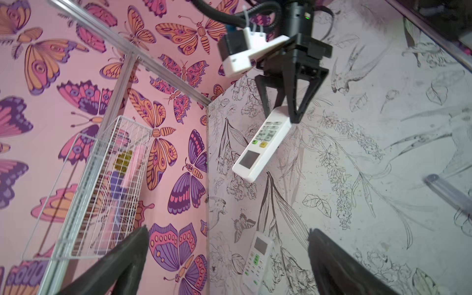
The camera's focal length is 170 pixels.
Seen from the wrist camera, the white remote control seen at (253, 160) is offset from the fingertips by four centimetres to the right.
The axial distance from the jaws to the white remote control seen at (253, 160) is fourteen centimetres.
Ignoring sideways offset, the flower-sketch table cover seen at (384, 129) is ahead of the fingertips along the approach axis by twenty-six centimetres.
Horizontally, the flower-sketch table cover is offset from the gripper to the right.
